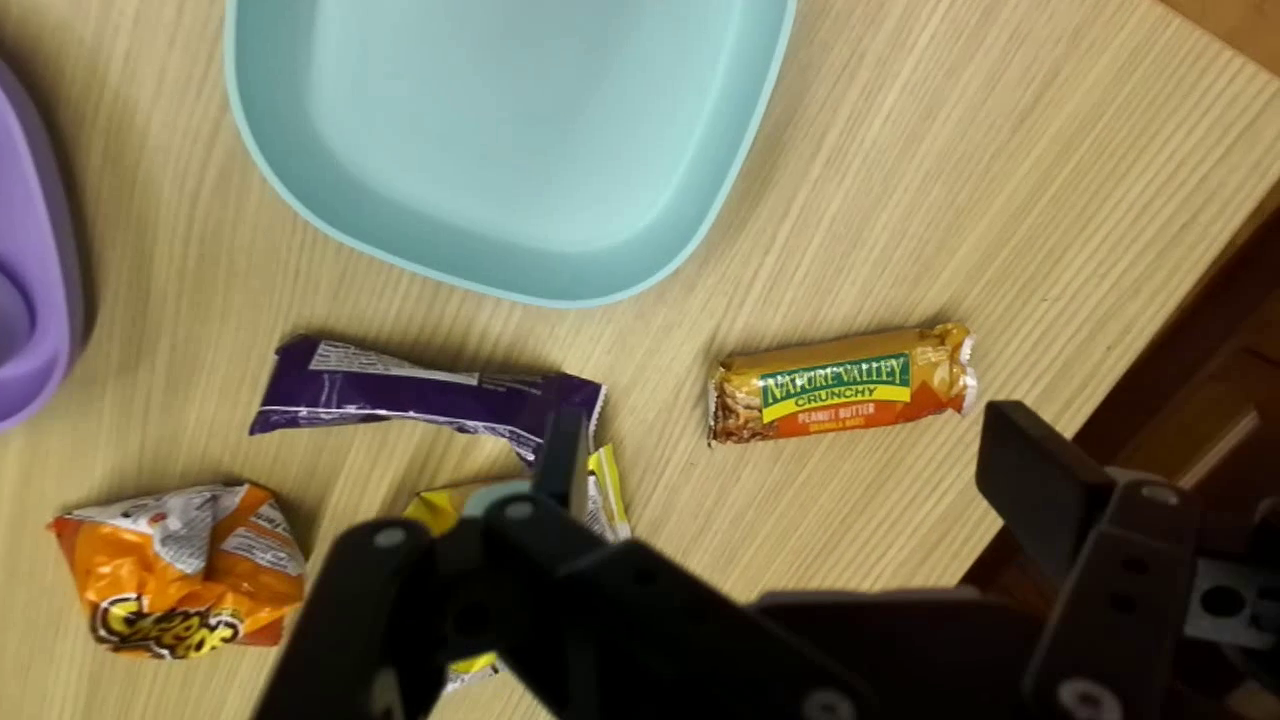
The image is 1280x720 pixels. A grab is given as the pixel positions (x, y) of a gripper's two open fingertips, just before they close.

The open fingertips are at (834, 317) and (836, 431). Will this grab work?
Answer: Yes

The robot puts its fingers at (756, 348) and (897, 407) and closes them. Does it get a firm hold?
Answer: No

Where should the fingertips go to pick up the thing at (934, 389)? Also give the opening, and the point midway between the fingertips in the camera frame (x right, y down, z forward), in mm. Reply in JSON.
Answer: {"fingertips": [[808, 448], [851, 301]], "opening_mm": 77, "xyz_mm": [85, 13, 341]}

